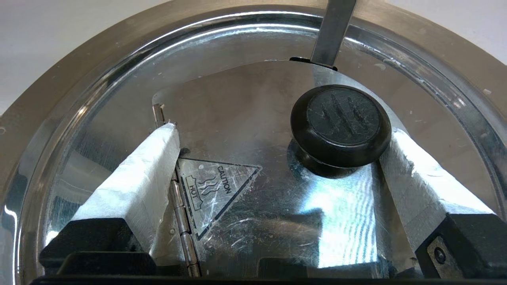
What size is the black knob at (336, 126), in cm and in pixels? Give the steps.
Real size ~ 3.4 cm
Endpoints: (291, 126), (390, 126)
Size in pixels = 390 - 291 = 99 px
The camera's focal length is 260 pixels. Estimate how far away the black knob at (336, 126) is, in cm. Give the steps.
Distance from the camera = focal length * real size / size in pixels = 260 * 3.4 / 99 = 8.9 cm
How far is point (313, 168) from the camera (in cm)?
9.9
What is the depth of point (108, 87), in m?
0.150
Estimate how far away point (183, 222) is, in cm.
9.9
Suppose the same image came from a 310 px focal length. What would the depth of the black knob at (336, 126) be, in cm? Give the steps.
Distance from the camera = focal length * real size / size in pixels = 310 * 3.4 / 99 = 10.6 cm
